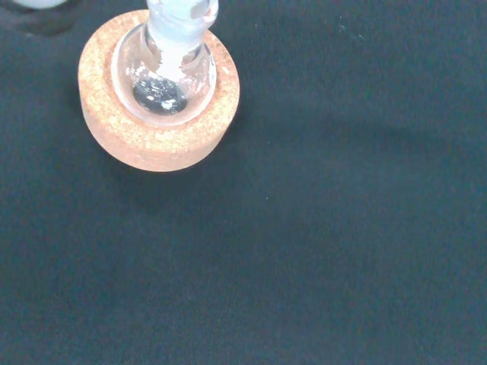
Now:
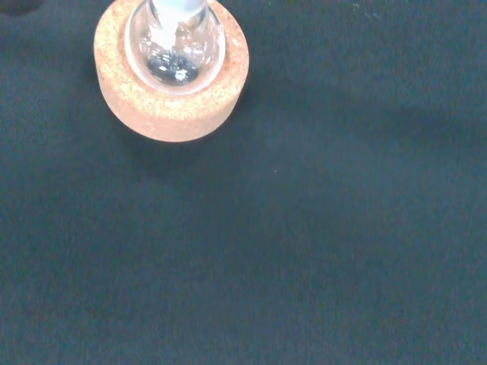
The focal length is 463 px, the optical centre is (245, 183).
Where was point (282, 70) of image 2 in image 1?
[270, 93]
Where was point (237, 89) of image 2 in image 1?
[229, 118]
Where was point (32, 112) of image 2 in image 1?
[12, 145]
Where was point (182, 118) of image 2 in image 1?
[173, 150]
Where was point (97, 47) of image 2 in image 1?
[82, 78]
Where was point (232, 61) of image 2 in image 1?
[223, 90]
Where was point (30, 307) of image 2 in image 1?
[16, 354]
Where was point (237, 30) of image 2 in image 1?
[227, 58]
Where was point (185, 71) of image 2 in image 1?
[173, 100]
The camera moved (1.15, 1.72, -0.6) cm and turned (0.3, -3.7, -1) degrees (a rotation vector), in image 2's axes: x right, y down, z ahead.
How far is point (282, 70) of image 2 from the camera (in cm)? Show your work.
In image 1: (270, 93)
Lens distortion: small
Without the rotation = (270, 93) rotated by (-0.3, 3.7, 1) degrees = (302, 96)
Disparity in y = 96 - 70 = 26 px
Pixels from centre = 96 - 183 = -87 px
Depth = (focal length · move down - pixels from centre · move ahead) / disparity = (463 · 1.72 - (-87) · (-0.6)) / 26 = (796.36 - 52.2) / 26 = 744.16 / 26 = 28.6 cm
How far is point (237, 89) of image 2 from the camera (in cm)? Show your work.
In image 1: (229, 118)
Lens distortion: small
Without the rotation = (229, 118) rotated by (-0.3, 3.7, 1) degrees = (260, 120)
Disparity in y = 120 - 89 = 31 px
Pixels from centre = 120 - 183 = -63 px
Depth = (focal length · move down - pixels from centre · move ahead) / disparity = (463 · 1.72 - (-63) · (-0.6)) / 31 = (796.36 - 37.8) / 31 = 758.56 / 31 = 24.5 cm
